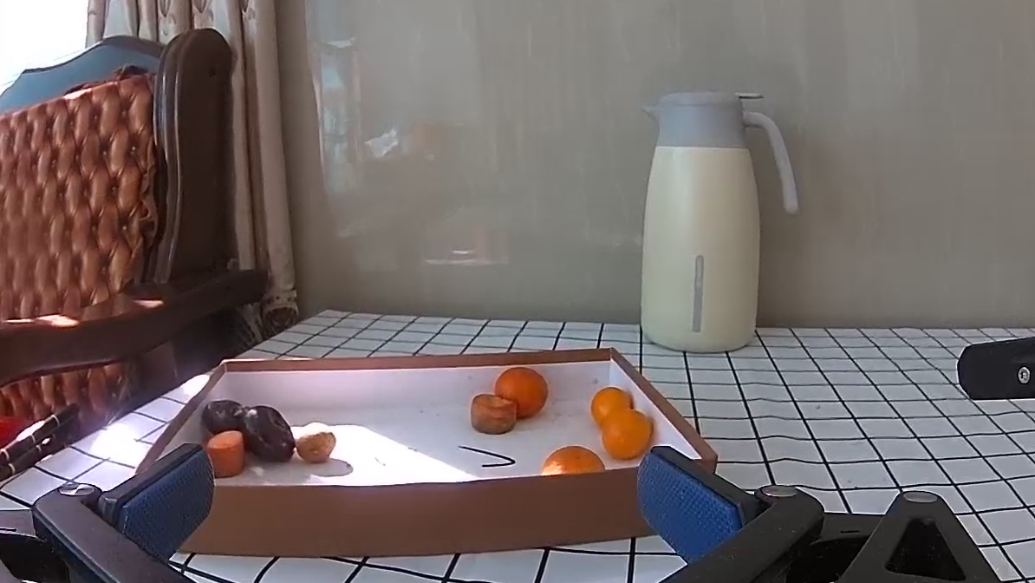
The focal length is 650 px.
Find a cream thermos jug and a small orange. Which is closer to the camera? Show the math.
Cream thermos jug: pixel (699, 265), depth ≈ 61.7 cm
Small orange: pixel (522, 386), depth ≈ 49.7 cm
Depths: 49.7 < 61.7
Answer: small orange
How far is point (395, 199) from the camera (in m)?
0.865
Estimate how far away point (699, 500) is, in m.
0.108
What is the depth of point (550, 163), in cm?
78.8
